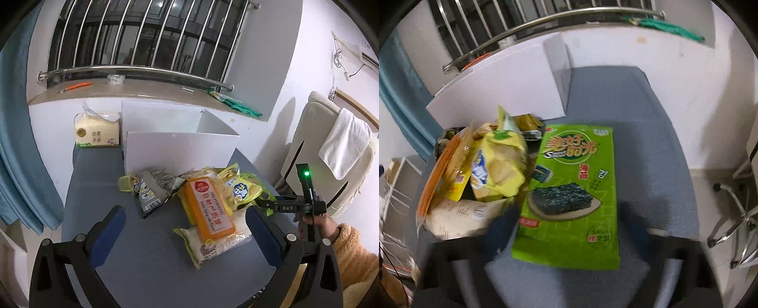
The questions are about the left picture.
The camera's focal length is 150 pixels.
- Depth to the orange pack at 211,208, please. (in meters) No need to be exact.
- Around 0.22 m.
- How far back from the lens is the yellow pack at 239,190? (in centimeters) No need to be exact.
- The camera is 29 cm from the yellow pack at 239,190.
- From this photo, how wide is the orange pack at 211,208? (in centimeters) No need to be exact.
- That'd be about 5 cm.
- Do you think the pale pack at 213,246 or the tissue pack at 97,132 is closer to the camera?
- Should be the pale pack.
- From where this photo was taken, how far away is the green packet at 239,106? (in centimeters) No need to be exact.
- Roughly 68 cm.
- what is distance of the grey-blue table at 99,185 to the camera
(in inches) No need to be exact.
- Somewhere near 10 in.
